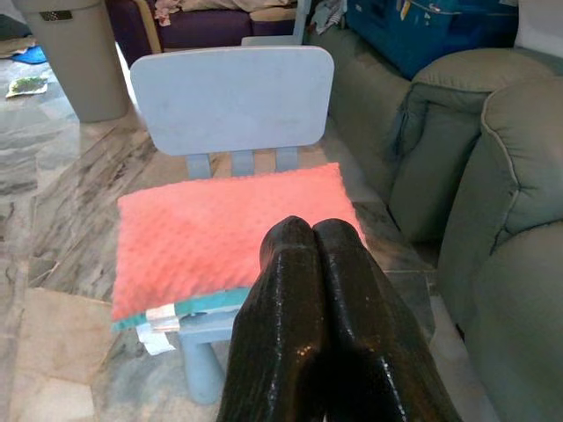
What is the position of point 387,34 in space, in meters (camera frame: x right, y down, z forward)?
(0.292, -0.491, 1.025)

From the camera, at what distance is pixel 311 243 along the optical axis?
80 millimetres

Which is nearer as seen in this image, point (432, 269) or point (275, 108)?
point (275, 108)

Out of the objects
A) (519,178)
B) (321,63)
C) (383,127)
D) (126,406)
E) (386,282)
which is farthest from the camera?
(383,127)

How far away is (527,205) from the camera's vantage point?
569 mm

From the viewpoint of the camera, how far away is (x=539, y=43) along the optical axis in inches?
31.10

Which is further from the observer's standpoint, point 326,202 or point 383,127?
point 383,127

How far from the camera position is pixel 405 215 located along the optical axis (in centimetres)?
104.3

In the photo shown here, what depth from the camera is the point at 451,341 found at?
0.90 metres

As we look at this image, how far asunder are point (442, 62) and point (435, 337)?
0.66m

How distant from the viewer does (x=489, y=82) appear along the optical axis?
698mm

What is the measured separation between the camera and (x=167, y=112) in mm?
677

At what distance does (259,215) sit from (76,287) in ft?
2.46

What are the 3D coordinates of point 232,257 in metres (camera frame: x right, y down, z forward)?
(-0.083, 0.080, 0.572)

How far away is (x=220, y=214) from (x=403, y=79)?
65.8 centimetres

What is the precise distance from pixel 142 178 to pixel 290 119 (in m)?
0.90

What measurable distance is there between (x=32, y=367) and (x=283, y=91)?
35.25 inches

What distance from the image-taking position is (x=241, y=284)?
0.57 metres

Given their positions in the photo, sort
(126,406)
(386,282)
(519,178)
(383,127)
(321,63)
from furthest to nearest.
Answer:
(383,127) > (126,406) > (321,63) > (519,178) > (386,282)

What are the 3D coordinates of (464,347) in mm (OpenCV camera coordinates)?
(441, 348, 887)

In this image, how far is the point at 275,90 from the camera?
2.241ft

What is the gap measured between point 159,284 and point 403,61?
32.52 inches
